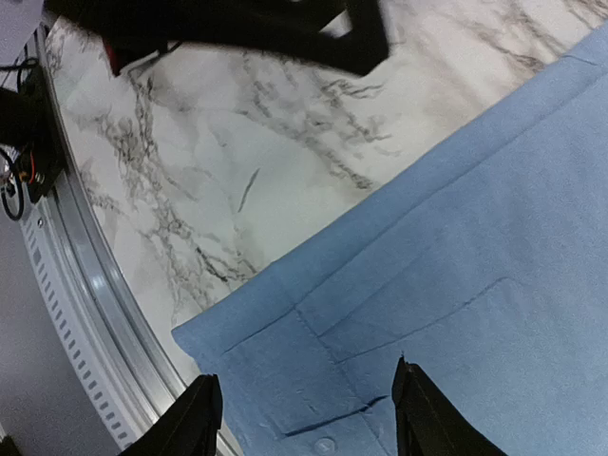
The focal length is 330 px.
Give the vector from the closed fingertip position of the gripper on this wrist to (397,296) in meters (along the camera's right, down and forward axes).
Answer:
(0.051, -0.015, 0.067)

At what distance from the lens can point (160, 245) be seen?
0.704 ft

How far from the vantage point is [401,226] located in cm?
16.2

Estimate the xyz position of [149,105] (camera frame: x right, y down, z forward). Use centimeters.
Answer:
(-11.5, -9.4, 22.8)

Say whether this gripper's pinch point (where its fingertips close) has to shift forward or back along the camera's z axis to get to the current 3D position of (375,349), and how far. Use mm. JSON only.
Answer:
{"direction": "forward", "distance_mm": 68}

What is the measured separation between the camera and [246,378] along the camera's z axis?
0.601 feet

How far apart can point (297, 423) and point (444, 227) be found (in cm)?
14.1

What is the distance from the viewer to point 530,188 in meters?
0.14

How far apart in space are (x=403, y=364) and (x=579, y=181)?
0.463ft

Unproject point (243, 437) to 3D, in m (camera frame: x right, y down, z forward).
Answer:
(-0.035, 0.142, 0.186)

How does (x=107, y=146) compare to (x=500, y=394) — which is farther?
(x=107, y=146)

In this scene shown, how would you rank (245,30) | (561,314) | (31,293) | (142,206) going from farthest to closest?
(31,293)
(142,206)
(561,314)
(245,30)

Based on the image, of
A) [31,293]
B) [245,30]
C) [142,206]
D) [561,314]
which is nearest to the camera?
[245,30]

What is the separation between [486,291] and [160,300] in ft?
0.67

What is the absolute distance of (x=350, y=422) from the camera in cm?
16.4

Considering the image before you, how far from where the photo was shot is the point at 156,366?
0.699 ft

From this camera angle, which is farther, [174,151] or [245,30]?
[174,151]

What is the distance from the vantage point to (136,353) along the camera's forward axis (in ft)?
0.72

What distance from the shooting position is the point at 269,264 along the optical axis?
18.4 centimetres

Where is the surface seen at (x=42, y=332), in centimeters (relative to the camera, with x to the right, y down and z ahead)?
(-27.4, 11.6, 26.6)

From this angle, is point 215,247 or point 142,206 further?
point 142,206

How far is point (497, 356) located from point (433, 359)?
0.04 meters

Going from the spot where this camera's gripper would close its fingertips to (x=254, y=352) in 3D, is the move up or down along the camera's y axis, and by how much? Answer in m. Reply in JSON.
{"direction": "down", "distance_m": 0.023}

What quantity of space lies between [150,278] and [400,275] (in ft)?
0.55

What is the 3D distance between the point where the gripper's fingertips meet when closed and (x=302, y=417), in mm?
100

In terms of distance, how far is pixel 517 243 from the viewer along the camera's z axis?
0.14m

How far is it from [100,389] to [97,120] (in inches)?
9.59
